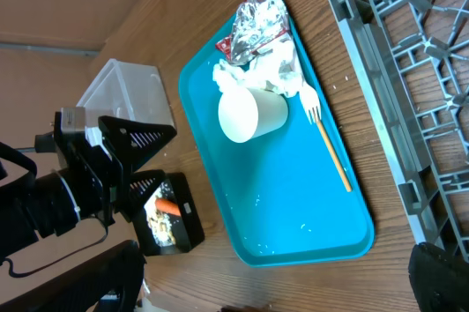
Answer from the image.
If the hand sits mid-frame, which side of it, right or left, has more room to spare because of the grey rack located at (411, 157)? left
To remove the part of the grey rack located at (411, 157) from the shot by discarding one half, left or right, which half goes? right
